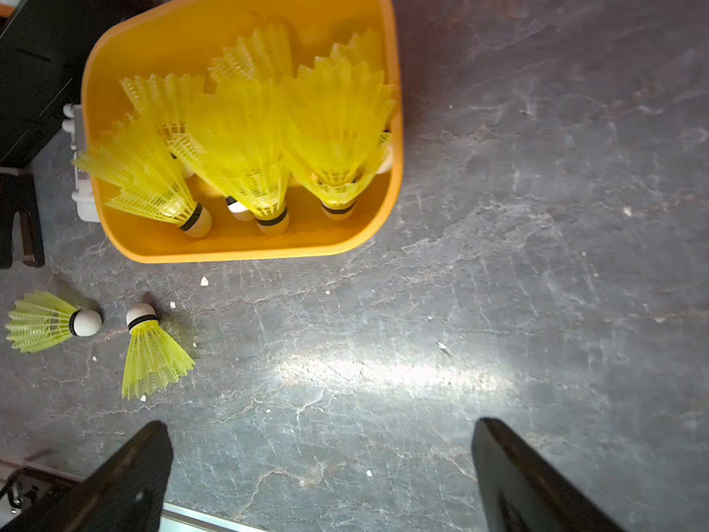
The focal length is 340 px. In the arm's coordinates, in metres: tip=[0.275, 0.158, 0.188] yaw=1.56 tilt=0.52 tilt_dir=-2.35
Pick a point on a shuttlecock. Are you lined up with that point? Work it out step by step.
Shuttlecock: at (48, 320)
Going straight down, the gripper lands at: (412, 294)
Offset right in the image ≈ -0.369 m
Offset up in the image ≈ -0.055 m
Image right, in the arm's axes = (cos(yaw), sin(yaw)) = (cos(1.56), sin(1.56)) = (0.011, 1.000)
Image up, in the arm's axes = (-sin(yaw), cos(yaw)) = (-1.000, 0.011)
Move = offset right * image right + offset up * image up = -0.369 * (0.011, 1.000) + (-0.055) * (-1.000, 0.011) = (0.051, -0.370) m
Target = tip + move = (0.275, 0.158) + (0.051, -0.370) = (0.326, -0.212) m
Distance to move = sqrt(0.051^2 + (-0.370)^2) = 0.373 m
Lined up (within 0.02 m)? 0.373 >= 0.02, so no
